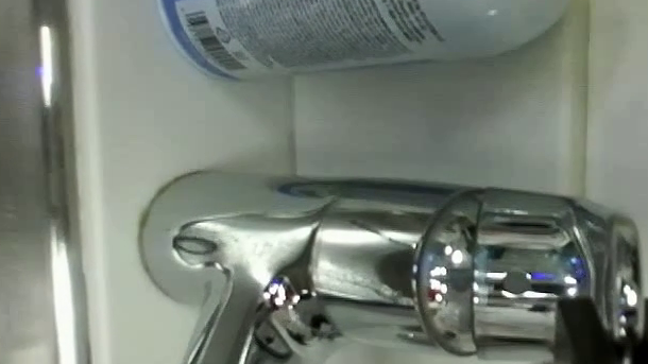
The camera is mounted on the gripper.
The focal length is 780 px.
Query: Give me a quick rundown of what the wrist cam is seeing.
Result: A shiny chrome tap is mounted on a white surface, and the view looks turned sideways. Above it in the frame is part of a pale container with a barcode and small printed text. There's a strip of shiny metal along the left edge and something dark at the lower right.
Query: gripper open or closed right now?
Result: Can't tell from this view
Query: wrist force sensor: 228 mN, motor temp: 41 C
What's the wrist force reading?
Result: 228 mN
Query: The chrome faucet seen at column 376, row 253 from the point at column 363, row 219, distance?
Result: Roughly 0.6 inches
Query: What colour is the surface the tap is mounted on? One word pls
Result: White
